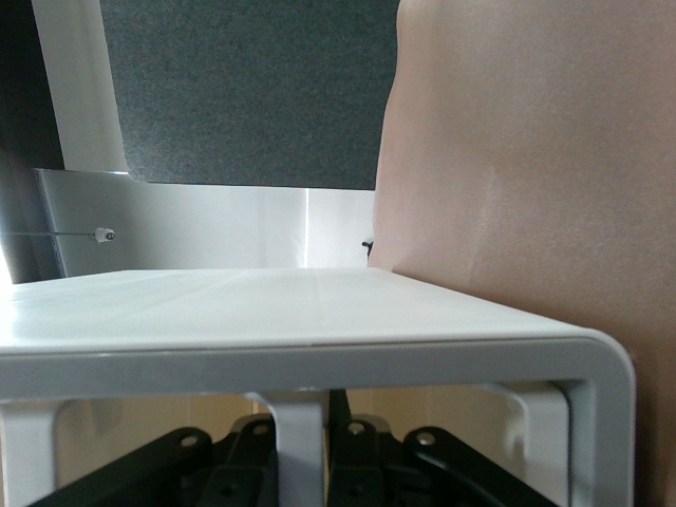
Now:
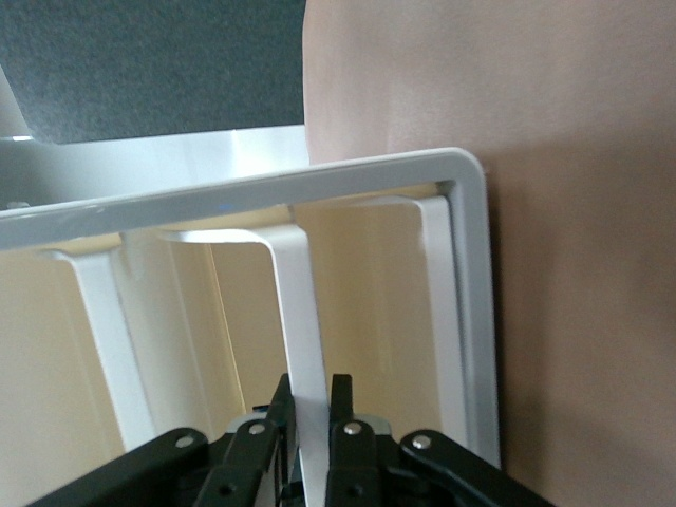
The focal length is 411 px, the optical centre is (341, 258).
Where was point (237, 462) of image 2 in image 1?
on the gripper
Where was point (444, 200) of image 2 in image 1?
[561, 399]
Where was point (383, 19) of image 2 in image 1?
[483, 115]
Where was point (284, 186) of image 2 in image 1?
[321, 363]
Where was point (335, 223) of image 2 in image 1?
hidden
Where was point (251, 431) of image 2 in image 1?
on the gripper
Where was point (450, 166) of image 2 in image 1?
[581, 358]
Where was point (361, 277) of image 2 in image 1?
hidden
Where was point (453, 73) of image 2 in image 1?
[584, 203]
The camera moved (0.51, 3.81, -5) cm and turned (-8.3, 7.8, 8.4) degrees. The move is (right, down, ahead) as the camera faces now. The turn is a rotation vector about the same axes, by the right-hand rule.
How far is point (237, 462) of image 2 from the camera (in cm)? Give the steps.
Same point in image 1: it moves with the camera, so can't triangulate
Depth ≈ 10.2 cm
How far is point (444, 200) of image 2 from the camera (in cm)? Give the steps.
Same point in image 1: (561, 399)
Lens distortion: small
Corrected for the turn = (561, 399) rotated by (8.3, -7.8, -8.4) degrees = (500, 303)
Disparity in y = 303 - 200 = 103 px
Pixels from centre = 303 - 258 = 45 px
Depth = (focal length * move down - pixels from centre * move ahead) / disparity = (411 * 3.81 - 45 * (-5)) / 103 = (1565.91 - (-225)) / 103 = 1790.91 / 103 = 17.4 cm
